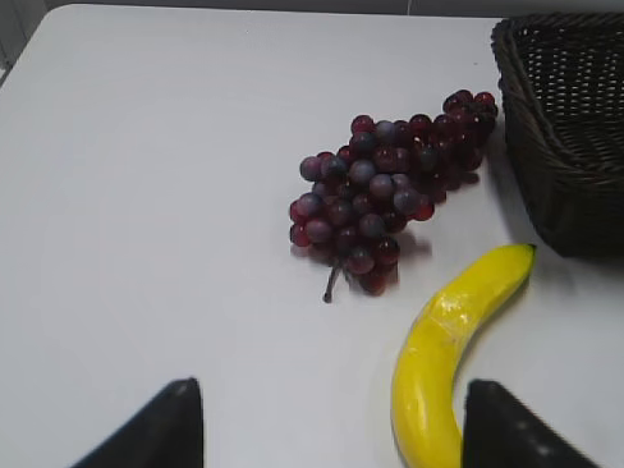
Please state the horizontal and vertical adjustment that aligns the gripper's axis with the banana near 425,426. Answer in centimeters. In the end effector's frame, pointing the fingers straight at the banana near 425,426 calls for a shift of 5.3cm right and 13.2cm down.
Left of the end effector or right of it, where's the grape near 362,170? Easy: right.
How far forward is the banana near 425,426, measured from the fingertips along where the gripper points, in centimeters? That'd be 18.7cm.
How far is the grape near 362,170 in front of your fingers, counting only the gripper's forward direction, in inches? That'd be 13.0in.
